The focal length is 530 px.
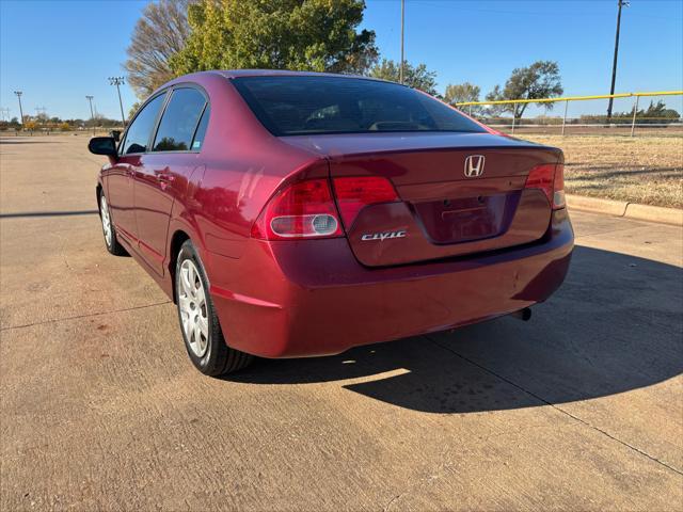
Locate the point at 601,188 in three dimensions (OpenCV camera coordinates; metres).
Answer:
(4.21, -1.10, 8.55)

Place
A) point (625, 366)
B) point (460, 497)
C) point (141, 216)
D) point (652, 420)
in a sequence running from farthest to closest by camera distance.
1. point (141, 216)
2. point (625, 366)
3. point (652, 420)
4. point (460, 497)

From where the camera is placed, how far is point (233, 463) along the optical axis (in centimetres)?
215

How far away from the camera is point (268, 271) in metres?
2.06

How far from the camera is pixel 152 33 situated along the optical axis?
49.7 meters

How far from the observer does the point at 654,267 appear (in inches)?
187

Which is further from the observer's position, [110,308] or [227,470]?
[110,308]

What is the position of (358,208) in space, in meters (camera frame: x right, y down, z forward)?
(0.06, -0.19, 2.07)

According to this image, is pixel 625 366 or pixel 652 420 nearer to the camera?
pixel 652 420

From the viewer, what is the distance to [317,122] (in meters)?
2.60

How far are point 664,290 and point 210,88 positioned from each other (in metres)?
3.68

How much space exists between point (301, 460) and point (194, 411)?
65 centimetres

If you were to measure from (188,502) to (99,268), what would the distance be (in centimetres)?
358

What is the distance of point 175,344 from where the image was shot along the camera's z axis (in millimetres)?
3264

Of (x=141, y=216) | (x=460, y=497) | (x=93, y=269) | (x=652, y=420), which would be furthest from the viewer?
(x=93, y=269)

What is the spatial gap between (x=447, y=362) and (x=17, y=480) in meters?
2.12

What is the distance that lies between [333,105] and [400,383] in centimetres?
153

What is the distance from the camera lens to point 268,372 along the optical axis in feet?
9.52

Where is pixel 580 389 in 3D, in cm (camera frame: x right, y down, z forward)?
(123, 69, 272)

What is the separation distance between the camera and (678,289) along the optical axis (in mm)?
4160

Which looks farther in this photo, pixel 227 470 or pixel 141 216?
pixel 141 216

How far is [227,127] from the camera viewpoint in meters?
2.58

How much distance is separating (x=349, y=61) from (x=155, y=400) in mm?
30851
